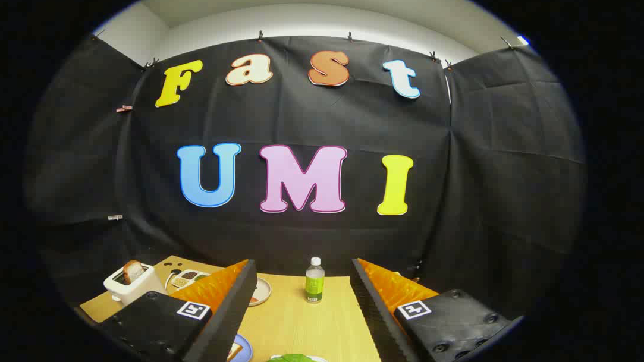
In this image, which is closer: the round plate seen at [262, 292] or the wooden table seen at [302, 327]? The wooden table, by the look of it.
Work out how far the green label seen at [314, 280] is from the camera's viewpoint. The depth is 51.9 cm.
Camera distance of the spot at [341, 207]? Depth: 77.4 cm.
